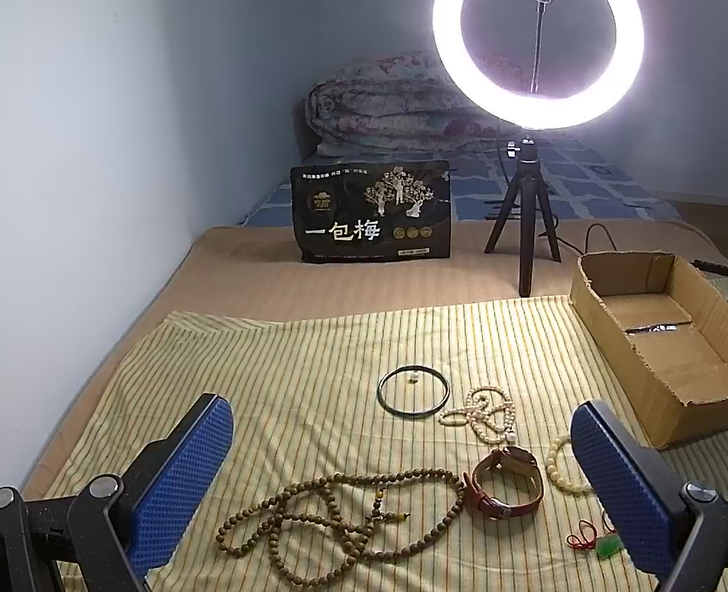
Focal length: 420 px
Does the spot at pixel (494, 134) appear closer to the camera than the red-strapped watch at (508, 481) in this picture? nope
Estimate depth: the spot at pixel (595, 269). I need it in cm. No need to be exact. Around 47cm.
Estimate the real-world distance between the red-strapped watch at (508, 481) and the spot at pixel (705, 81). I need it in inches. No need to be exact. About 85in apart.
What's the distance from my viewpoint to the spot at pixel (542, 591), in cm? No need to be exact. I'd say 21cm.
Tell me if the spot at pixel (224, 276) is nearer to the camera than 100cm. yep
